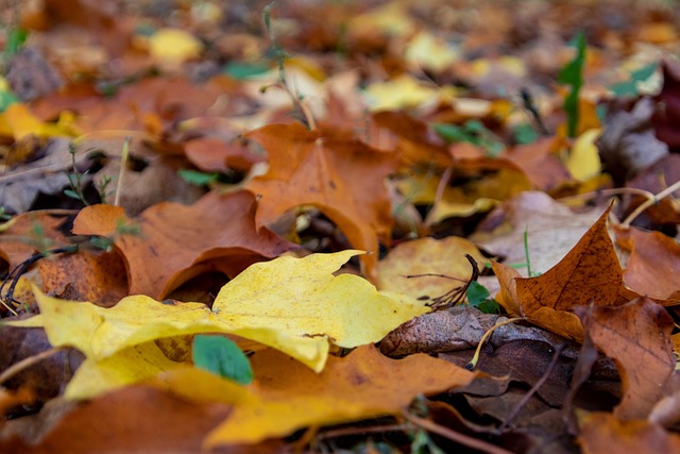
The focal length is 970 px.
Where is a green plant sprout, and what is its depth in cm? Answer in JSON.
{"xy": [574, 82], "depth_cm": 51.8}
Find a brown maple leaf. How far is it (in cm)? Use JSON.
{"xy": [326, 182], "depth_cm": 38.2}
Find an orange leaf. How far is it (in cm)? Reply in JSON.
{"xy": [332, 391], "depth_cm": 28.1}
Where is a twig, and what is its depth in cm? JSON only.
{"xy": [361, 431], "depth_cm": 27.6}
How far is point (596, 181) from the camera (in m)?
0.482
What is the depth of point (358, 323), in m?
0.306
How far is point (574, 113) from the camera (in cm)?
52.7
